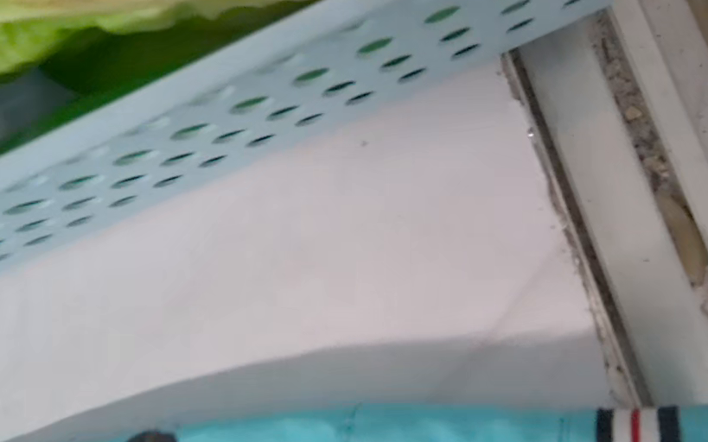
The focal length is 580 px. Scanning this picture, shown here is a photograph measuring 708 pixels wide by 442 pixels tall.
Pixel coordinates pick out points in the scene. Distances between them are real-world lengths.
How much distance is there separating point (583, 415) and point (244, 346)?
10.1cm

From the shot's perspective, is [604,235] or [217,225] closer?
[604,235]

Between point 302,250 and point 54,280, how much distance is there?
88mm

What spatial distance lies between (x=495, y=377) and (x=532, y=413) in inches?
0.59

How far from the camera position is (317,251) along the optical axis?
0.182 meters

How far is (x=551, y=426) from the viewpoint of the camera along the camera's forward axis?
0.480ft

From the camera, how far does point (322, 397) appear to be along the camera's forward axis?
182 mm

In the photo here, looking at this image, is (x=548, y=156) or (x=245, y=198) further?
(x=245, y=198)

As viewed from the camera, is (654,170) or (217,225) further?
(217,225)

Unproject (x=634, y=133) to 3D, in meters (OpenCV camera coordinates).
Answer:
(0.084, -0.024, 0.163)

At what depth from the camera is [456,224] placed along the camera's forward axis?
167 mm

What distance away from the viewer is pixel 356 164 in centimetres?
17.7

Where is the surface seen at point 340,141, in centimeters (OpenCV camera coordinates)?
(-0.3, -2.3, 17.9)

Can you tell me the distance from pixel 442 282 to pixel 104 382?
4.49 inches

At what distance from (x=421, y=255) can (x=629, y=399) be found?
6.7 centimetres

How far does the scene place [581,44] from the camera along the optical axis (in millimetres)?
163

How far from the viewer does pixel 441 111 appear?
16.7cm

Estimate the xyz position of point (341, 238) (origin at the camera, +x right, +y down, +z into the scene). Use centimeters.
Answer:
(-0.3, 0.4, 18.0)

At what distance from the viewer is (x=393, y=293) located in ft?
0.571

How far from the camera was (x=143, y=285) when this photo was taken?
0.667ft

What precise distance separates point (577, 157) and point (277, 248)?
0.094m
